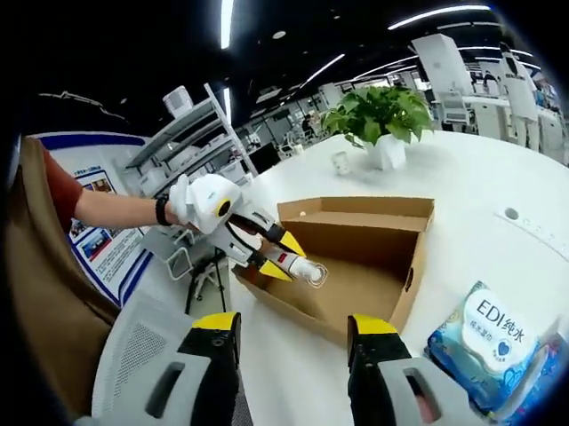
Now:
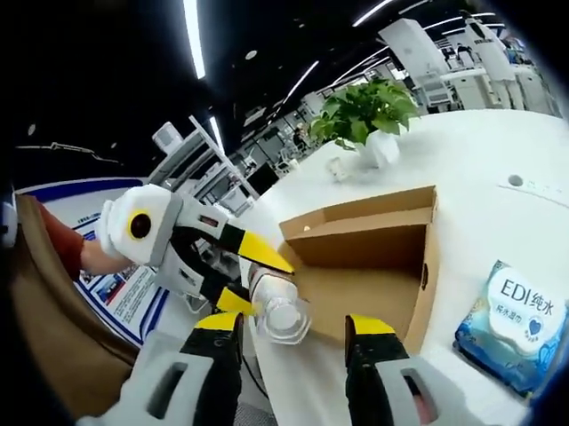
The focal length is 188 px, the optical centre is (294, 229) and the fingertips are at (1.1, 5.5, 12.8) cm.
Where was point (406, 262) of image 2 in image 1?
[392, 262]
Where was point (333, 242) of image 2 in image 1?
[326, 231]
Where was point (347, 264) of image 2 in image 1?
[335, 254]
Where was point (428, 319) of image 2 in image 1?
[405, 320]
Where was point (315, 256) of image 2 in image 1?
[306, 241]
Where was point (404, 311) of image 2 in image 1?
[383, 308]
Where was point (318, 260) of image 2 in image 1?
[309, 245]
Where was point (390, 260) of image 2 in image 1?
[377, 258]
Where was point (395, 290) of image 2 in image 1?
[376, 286]
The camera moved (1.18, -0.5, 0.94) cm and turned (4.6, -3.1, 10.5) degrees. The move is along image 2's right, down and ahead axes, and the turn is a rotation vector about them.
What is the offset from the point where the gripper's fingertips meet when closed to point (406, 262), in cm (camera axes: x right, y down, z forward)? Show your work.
Match in image 1: (392, 262)
Lens distortion: too large to triangulate
Depth: about 24.5 cm
Right of the camera: about 16.9 cm
Down from the camera: about 5.0 cm
From the fingertips = (right, down, depth) - fingertips = (16.9, 5.0, 24.5) - (1.1, 5.5, 12.8) = (15.8, -0.5, 11.7) cm
Between the fingers? no
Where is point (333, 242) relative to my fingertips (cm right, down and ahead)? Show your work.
Match in image 1: (326, 231)
Lens distortion: small
Corrected for the turn = (326, 231) rotated by (-4.6, 3.1, -10.5) degrees = (338, 239)
Parallax in x = 338 - 333 = 5 px, too small to triangulate
Depth: about 31.7 cm
Right of the camera: about 6.7 cm
Down from the camera: about 2.3 cm
From the fingertips = (right, down, depth) - fingertips = (6.7, 2.3, 31.7) - (1.1, 5.5, 12.8) = (5.6, -3.2, 18.9) cm
Between the fingers? no
